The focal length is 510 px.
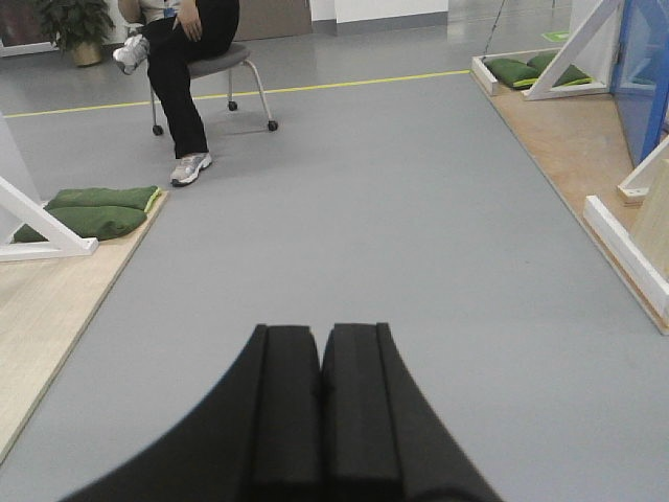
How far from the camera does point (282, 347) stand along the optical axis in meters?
0.127

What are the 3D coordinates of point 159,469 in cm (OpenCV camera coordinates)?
(-2.6, 3.9, 8.3)

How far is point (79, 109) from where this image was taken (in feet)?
11.450

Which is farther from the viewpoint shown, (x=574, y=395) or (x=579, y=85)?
(x=579, y=85)

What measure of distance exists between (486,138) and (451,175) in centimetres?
38.7

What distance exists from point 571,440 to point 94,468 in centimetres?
99.0

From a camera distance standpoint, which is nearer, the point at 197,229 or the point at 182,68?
the point at 197,229

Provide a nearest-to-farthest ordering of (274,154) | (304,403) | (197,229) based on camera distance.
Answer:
(304,403)
(197,229)
(274,154)

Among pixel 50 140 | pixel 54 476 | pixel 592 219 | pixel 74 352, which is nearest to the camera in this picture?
pixel 54 476

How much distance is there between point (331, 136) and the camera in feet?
8.436

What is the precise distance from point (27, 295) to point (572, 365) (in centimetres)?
159.6

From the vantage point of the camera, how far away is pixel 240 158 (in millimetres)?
2470

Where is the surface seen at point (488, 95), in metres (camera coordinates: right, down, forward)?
(0.888, -0.711, 2.785)

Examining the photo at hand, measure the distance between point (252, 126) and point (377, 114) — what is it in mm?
688

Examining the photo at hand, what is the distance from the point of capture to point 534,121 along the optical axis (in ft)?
7.890

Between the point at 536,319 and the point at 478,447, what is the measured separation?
1.406ft

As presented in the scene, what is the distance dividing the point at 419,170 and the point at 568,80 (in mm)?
1148

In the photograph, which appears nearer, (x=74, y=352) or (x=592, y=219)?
(x=74, y=352)

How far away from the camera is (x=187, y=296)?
159.6cm

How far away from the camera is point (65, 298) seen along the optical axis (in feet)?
5.379

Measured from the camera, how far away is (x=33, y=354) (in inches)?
56.38

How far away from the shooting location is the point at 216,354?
1.363 meters

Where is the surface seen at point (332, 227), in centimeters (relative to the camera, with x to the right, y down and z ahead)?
(3.6, -0.3, 184.1)
